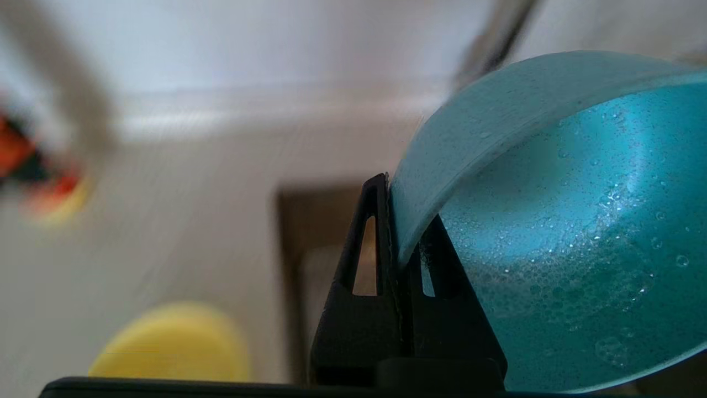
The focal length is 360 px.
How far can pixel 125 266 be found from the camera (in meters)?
0.354

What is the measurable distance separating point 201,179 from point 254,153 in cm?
6.6

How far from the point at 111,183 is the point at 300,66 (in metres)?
0.249

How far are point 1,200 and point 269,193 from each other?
28.6 centimetres

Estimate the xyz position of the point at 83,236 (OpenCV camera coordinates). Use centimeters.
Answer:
(-28.1, 3.4, 36.7)

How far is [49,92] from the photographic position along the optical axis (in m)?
0.392

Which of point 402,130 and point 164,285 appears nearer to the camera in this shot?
point 164,285

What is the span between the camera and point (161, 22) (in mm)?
341

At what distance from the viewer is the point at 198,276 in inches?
13.79

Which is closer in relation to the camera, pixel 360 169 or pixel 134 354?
pixel 134 354

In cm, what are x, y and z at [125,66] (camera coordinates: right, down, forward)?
(-24.0, -14.5, 37.2)

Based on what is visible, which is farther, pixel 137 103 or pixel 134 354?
pixel 137 103

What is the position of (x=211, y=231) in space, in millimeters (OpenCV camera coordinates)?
(-149, 28, 375)

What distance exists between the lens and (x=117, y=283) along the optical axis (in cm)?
34.6

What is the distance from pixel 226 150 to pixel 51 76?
0.633ft

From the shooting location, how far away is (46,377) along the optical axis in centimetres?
30.5

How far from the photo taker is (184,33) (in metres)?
0.352

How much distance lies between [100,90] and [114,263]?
0.191m

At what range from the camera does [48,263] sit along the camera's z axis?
351 mm

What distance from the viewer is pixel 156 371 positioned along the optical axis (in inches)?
12.13

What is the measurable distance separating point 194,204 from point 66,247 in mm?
130
